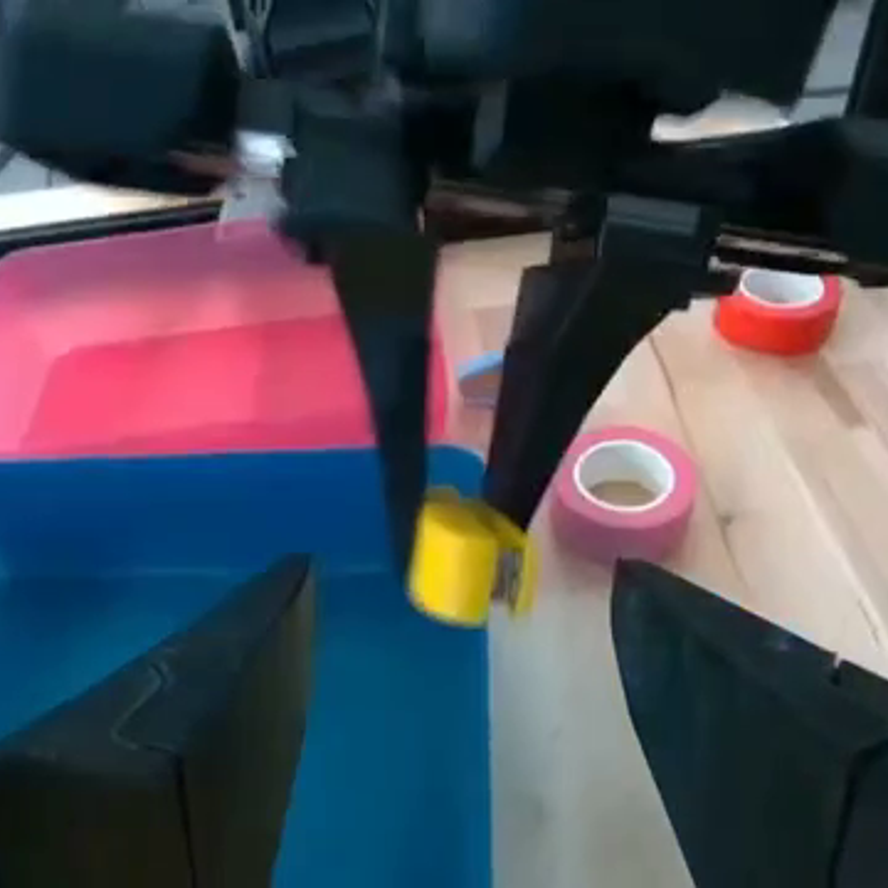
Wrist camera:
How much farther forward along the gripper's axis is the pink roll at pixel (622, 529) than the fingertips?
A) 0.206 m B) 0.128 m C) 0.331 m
A
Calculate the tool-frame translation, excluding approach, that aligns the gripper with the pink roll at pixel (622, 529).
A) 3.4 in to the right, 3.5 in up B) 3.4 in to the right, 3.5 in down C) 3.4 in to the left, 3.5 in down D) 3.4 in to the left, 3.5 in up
B
